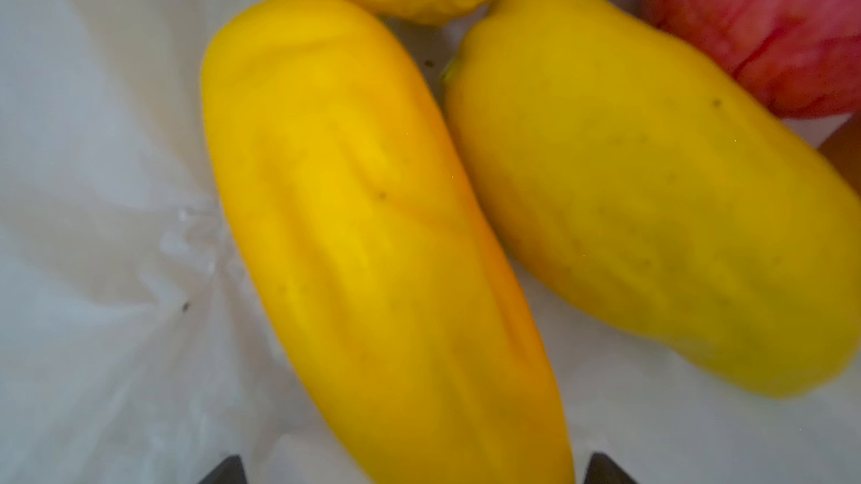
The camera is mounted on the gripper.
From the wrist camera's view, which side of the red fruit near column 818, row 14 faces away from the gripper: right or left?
Right.

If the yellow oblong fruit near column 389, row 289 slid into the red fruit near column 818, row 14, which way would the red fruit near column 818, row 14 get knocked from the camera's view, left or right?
Right.

